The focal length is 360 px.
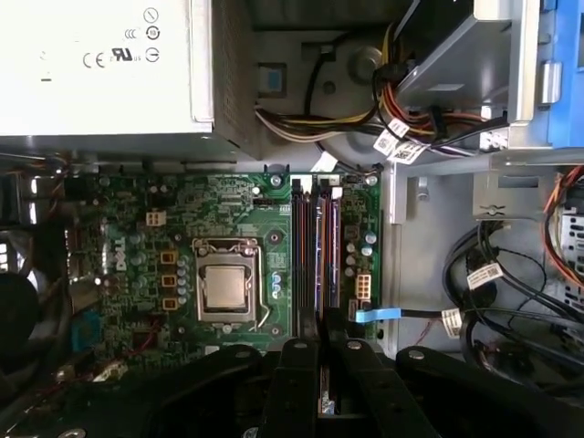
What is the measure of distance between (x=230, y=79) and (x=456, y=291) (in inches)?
9.50

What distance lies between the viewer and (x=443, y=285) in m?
0.291

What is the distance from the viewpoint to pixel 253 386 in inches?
4.26

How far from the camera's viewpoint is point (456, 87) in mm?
210

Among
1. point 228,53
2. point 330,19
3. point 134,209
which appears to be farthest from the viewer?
point 134,209

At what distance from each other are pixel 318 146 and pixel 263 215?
0.221 ft

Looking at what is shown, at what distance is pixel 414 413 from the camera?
78 mm

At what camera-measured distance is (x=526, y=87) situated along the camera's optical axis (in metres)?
0.121

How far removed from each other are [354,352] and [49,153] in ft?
0.642

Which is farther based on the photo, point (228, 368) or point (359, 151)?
point (359, 151)

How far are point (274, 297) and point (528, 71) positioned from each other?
218mm

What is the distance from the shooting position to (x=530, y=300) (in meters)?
0.293

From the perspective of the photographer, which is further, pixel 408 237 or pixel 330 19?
pixel 408 237

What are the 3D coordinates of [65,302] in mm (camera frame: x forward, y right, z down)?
(234, -149, 52)

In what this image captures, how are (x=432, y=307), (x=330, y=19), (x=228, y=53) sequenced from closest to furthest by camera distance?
(x=228, y=53), (x=330, y=19), (x=432, y=307)

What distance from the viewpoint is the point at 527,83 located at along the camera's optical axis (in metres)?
0.121

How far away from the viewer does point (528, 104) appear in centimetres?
12.2

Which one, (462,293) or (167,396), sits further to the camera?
(462,293)

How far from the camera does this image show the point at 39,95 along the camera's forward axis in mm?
131

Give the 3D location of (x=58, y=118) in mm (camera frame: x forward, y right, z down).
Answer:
(132, -86, -39)

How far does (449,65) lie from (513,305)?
21.6 cm

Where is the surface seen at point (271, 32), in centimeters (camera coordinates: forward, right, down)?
(27.3, -1.6, -14.5)
